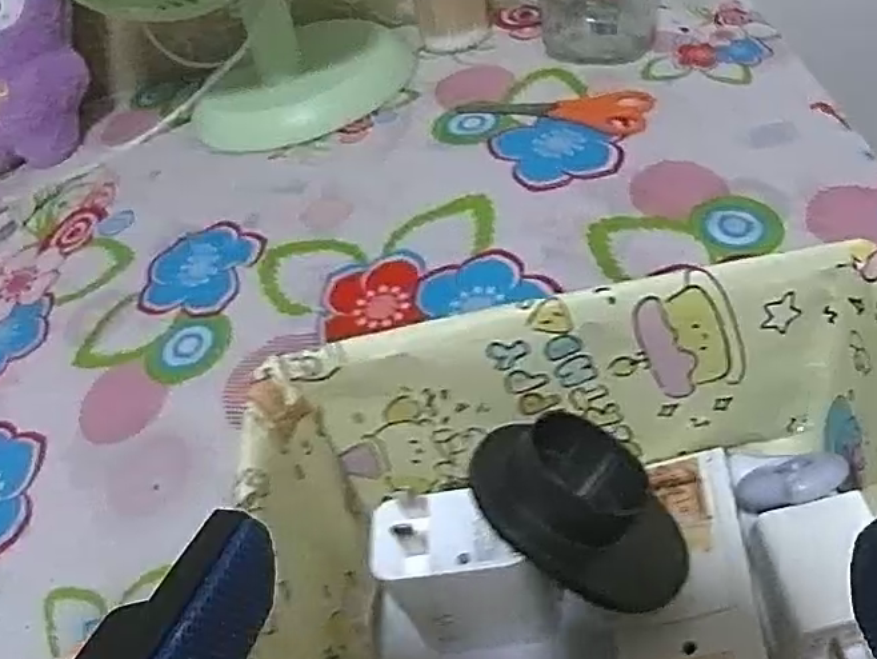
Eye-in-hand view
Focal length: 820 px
Q1. Judging by true size rather than image size, which is smaller: the black round disc-shaped cap located at [555, 486] or the purple plush rabbit?
A1. The black round disc-shaped cap.

Q2. Is the purple plush rabbit farther from or closer to the camera than the black round disc-shaped cap located at [555, 486]? State which.
A2. Farther.

Q3. Given that the purple plush rabbit won't move, must the black round disc-shaped cap located at [555, 486] go left or right to reach it?
A3. Left.

